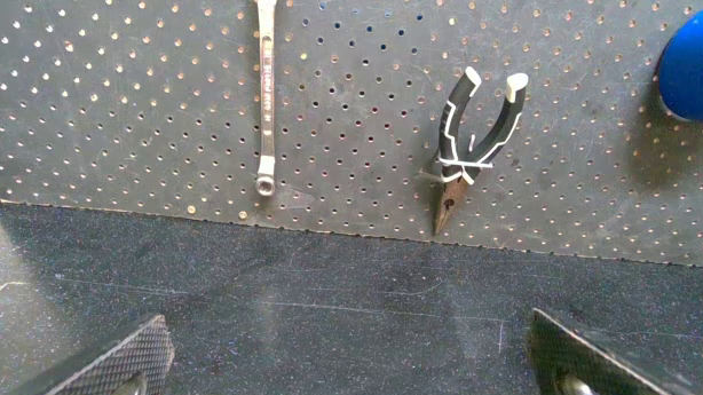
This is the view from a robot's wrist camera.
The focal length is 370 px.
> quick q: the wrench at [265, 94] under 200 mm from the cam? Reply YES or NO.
NO
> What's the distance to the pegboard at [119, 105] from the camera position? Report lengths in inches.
It's roughly 12.5 in from the lens.
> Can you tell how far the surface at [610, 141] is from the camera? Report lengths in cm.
That's 33.9 cm.
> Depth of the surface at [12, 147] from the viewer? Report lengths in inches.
It's about 13.1 in away.
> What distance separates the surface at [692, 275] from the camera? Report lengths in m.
Looks like 0.392 m.
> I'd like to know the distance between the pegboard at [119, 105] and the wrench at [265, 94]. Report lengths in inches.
roughly 5.3 in
